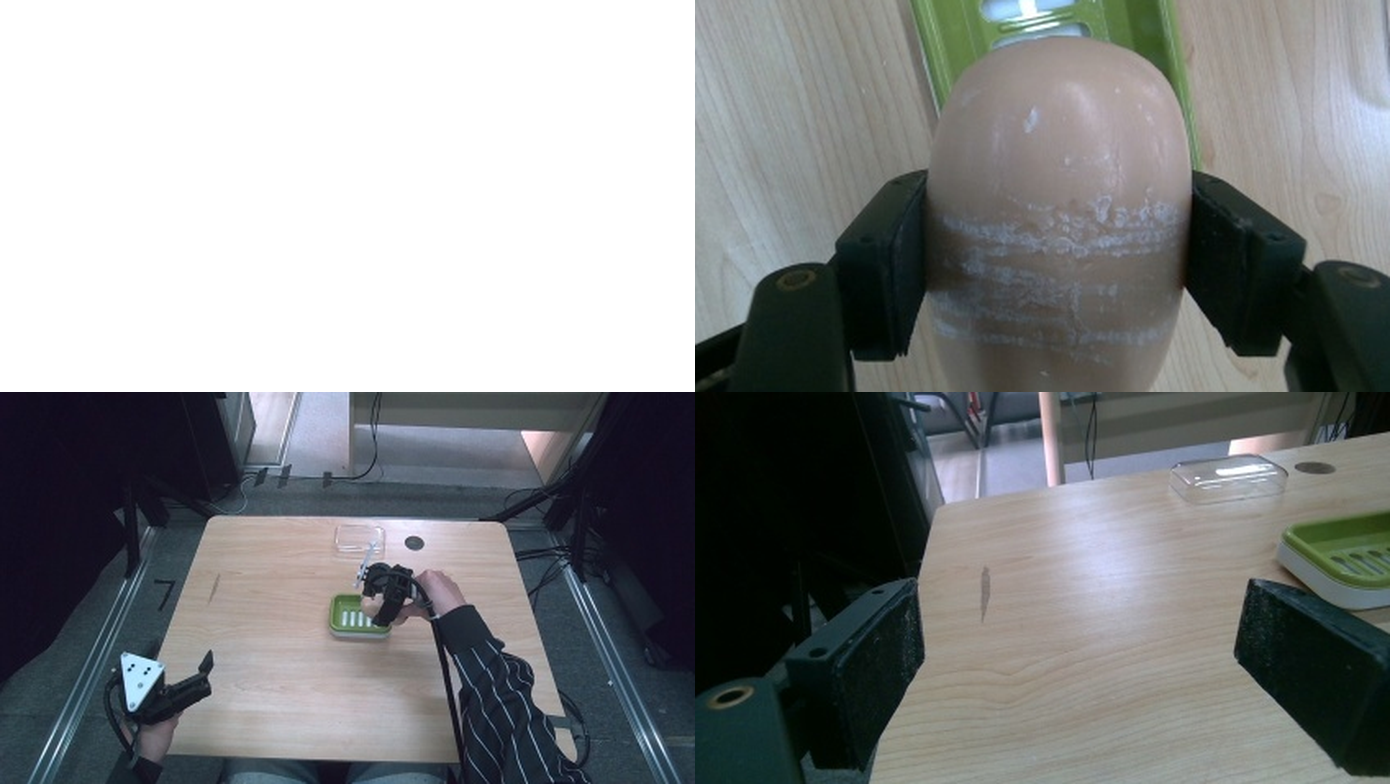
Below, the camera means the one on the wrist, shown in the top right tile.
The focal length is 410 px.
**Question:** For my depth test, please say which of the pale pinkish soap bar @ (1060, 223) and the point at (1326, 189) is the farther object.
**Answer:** the point at (1326, 189)

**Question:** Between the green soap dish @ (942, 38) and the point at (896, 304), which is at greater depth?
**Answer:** the green soap dish @ (942, 38)

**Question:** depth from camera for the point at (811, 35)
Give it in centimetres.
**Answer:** ~15.9 cm

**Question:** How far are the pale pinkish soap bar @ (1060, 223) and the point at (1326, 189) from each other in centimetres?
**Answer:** ~19.4 cm

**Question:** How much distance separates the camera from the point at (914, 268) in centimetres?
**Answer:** ~8.2 cm

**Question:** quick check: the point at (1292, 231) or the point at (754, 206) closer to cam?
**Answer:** the point at (1292, 231)

